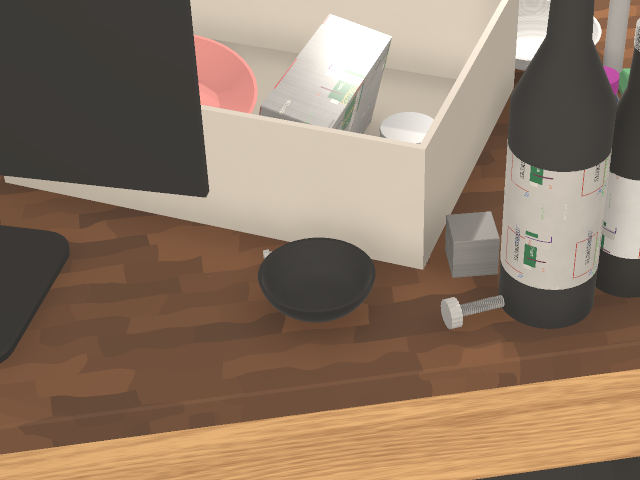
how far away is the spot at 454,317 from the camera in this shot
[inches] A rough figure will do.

42 inches

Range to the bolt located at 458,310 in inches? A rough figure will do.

42 inches

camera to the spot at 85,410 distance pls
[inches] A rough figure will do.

40 inches

